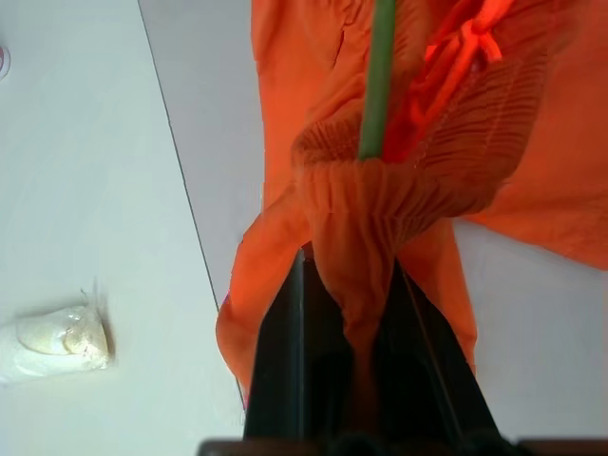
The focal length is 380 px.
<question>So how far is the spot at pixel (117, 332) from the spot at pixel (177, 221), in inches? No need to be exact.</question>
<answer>5</answer>
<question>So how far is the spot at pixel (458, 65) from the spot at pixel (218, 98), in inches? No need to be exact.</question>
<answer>10</answer>
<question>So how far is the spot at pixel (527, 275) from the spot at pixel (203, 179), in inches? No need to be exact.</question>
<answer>10</answer>
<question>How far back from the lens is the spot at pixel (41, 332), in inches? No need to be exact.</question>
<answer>16</answer>
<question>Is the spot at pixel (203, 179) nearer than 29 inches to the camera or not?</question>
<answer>Yes</answer>
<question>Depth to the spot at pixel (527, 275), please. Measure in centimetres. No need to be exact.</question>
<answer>21</answer>
